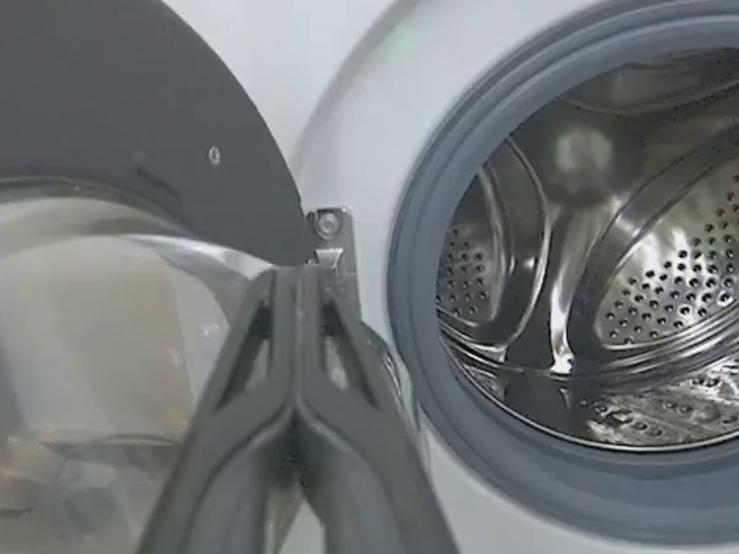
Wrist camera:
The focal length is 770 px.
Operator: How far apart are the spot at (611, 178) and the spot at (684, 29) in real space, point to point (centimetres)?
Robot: 42.7 centimetres.
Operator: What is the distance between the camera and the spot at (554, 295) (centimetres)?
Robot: 86.6 centimetres.
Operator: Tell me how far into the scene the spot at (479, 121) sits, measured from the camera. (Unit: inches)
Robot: 16.6 inches.
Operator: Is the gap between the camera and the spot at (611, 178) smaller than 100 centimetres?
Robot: Yes.
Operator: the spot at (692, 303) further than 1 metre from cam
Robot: No.
